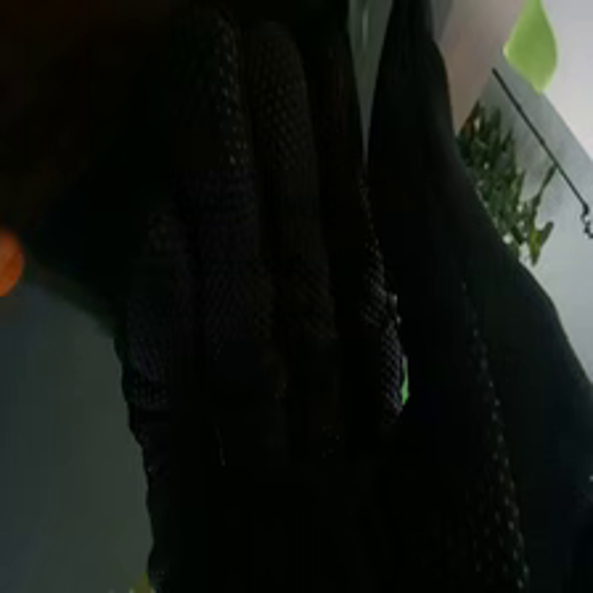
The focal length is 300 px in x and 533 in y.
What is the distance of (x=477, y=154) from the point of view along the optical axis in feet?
8.437

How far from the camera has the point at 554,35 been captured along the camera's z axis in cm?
229.9

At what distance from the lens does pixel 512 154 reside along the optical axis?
2.520 m

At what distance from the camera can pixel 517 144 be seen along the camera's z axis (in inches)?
98.09

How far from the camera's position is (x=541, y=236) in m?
2.503

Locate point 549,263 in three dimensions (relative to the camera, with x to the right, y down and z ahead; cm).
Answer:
(210.9, -14.7, 250.1)

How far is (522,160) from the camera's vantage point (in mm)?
2494

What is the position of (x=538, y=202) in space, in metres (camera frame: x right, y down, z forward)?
(2.007, -0.434, 2.486)

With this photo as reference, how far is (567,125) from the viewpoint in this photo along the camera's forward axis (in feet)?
7.794

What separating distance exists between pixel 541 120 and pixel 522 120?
0.431 feet

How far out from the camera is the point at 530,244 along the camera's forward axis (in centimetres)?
253.0

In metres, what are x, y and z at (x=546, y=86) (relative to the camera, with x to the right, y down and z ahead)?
(1.997, -0.947, 2.396)

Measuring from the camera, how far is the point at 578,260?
241.9cm
